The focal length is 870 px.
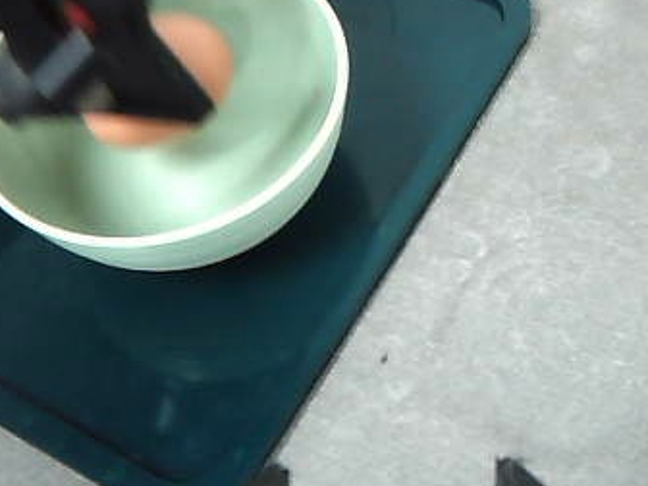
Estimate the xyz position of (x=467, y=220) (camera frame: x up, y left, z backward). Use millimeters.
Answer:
(9, -56, -338)

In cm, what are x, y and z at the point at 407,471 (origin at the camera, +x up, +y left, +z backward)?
(-7.8, -2.9, -29.4)

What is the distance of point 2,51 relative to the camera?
314mm

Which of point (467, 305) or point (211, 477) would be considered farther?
point (467, 305)

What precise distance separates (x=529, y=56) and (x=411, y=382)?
0.514ft

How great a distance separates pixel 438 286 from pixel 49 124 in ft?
0.52

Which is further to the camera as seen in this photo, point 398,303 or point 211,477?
point 398,303

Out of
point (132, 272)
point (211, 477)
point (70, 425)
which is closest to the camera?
point (211, 477)

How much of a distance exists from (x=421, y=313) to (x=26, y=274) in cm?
15.5

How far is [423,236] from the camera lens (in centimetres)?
33.8

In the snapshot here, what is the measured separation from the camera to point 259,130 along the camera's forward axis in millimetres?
353

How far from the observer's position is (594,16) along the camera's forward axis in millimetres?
381

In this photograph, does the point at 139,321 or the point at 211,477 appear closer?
the point at 211,477

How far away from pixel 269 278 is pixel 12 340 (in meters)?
0.10

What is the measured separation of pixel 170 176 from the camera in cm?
35.4

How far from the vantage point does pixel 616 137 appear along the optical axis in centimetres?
34.8

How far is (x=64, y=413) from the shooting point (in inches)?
12.51

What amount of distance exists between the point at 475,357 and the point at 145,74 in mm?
147

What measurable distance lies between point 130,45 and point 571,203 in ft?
0.57

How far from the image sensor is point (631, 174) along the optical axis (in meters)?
0.34

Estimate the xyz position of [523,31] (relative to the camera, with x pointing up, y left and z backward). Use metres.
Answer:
(0.090, -0.085, -0.372)

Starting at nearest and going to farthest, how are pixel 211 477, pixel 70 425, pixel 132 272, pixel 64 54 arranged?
pixel 64 54 < pixel 211 477 < pixel 70 425 < pixel 132 272

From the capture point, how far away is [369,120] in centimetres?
36.5
